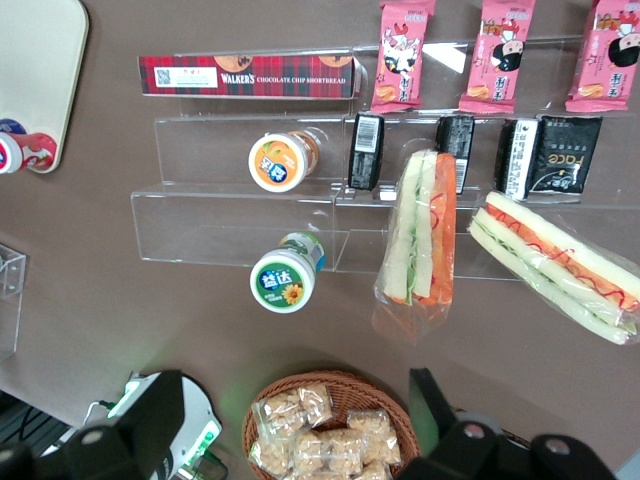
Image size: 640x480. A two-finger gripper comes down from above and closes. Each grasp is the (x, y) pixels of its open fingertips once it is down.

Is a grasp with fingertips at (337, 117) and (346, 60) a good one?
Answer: No

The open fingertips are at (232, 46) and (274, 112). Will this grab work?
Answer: Yes

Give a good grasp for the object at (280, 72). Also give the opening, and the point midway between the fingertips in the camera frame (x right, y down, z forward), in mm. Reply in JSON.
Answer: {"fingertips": [[250, 50], [252, 109]], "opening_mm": 62, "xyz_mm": [-82, -181, 433]}

